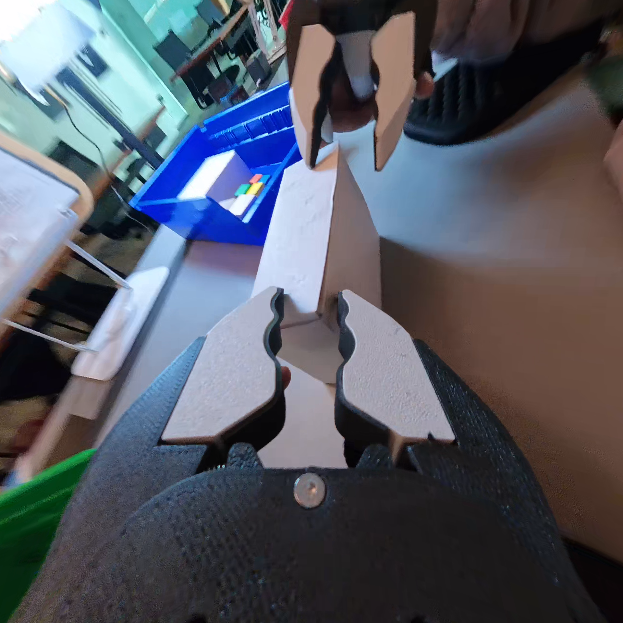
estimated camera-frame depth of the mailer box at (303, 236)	16.4 centimeters
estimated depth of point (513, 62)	27.3 centimeters
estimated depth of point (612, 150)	18.8 centimeters
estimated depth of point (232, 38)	248.9 centimeters
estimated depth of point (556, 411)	14.7 centimeters
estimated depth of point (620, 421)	13.3 centimeters
